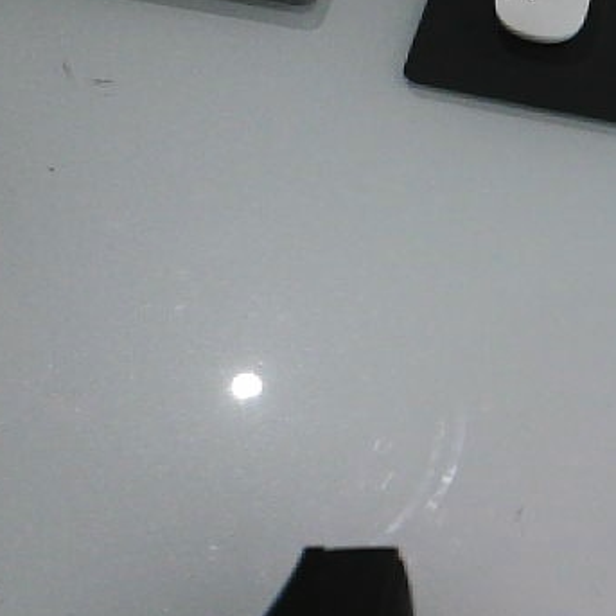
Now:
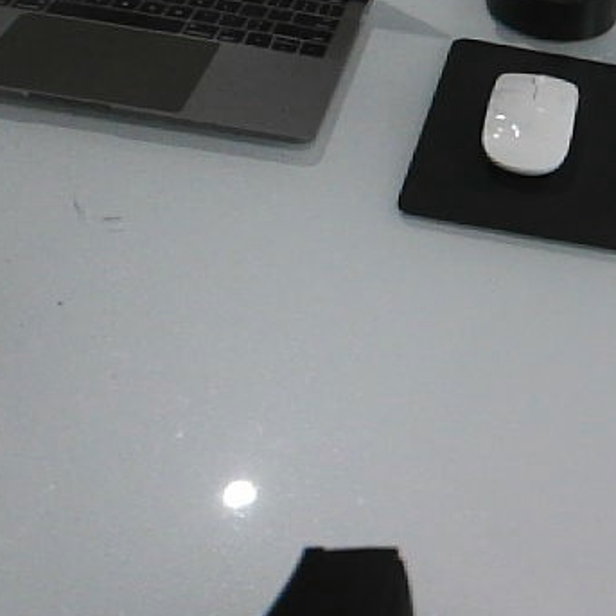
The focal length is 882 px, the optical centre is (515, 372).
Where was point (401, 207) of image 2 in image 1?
[407, 75]
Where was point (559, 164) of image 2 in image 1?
[576, 31]
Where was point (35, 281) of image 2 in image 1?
[24, 146]
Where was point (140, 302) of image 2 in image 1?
[135, 171]
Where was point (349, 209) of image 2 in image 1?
[352, 77]
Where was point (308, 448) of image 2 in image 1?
[311, 325]
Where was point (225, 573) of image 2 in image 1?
[228, 448]
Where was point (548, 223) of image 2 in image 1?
[563, 96]
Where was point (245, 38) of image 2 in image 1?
out of view
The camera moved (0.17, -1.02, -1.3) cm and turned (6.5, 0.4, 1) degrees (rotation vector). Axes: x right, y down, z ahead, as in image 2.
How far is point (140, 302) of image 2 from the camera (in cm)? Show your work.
Match in image 1: (135, 171)
Lens distortion: small
Corrected for the turn = (135, 171) rotated by (-6.5, -0.4, -1) degrees = (132, 280)
Parallax in y = 280 - 302 = -22 px
Pixels from centre = 280 - 372 = -92 px
Depth = (focal length * move down - pixels from centre * move ahead) / parallax = (882 * (-1.02) - (-92) * (-1.3)) / (-22) = (-899.64 - 119.6) / (-22) = -1019.24 / (-22) = 46.3 cm
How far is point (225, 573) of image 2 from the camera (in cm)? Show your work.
Match in image 1: (228, 448)
Lens distortion: small
Corrected for the turn = (228, 448) rotated by (-6.5, -0.4, -1) degrees = (219, 556)
Parallax in y = 556 - 573 = -17 px
Pixels from centre = 556 - 372 = 184 px
Depth = (focal length * move down - pixels from centre * move ahead) / parallax = (882 * (-1.02) - 184 * (-1.3)) / (-17) = (-899.64 - (-239.2)) / (-17) = -660.44 / (-17) = 38.8 cm
